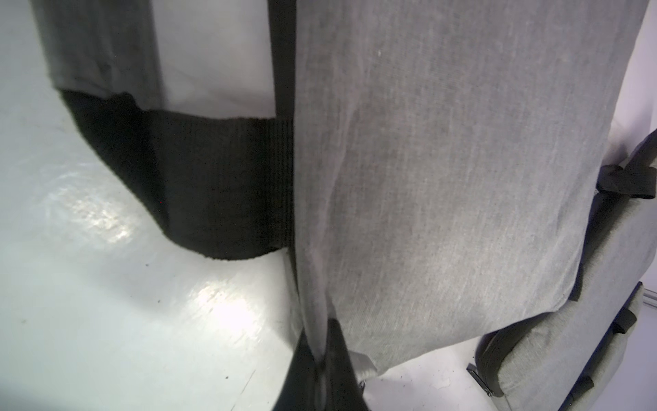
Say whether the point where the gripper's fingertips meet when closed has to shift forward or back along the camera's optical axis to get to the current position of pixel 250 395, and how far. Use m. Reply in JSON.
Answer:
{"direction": "forward", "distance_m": 0.041}

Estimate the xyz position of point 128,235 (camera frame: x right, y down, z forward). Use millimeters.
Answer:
(-80, 13, 94)

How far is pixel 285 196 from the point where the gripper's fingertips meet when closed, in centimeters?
5.6

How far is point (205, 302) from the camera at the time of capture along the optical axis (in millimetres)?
113

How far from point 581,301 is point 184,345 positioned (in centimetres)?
39.8

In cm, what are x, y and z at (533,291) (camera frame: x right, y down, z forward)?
(17.0, 6.8, 18.7)

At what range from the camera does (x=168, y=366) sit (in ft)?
0.37

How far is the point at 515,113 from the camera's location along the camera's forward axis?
0.345ft

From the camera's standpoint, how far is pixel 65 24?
0.07 meters

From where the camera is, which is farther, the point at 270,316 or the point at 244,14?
the point at 270,316

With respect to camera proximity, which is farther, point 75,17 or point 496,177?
point 496,177

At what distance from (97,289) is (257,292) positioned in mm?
65

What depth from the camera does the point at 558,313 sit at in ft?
0.81

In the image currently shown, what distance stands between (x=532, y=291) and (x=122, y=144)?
27.4cm

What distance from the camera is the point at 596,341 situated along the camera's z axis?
1.176 ft

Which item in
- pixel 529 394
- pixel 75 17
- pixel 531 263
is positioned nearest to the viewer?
pixel 75 17

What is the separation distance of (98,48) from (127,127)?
0.073ft

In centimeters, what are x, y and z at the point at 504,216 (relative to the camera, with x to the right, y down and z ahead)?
(9.9, 0.7, 12.7)

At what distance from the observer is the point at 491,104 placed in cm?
9.8

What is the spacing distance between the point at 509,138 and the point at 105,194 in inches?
6.86

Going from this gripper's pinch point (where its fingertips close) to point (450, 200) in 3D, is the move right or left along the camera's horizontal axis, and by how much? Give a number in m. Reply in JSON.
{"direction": "right", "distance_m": 0.057}

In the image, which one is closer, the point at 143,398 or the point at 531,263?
the point at 143,398

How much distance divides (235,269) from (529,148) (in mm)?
160

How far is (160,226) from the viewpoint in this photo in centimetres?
8.9

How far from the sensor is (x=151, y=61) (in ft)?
0.27

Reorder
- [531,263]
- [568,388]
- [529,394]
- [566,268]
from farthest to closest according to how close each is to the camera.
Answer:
[568,388] → [529,394] → [566,268] → [531,263]

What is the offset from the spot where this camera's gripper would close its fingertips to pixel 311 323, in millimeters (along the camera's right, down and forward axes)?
(-5, -10, -13)
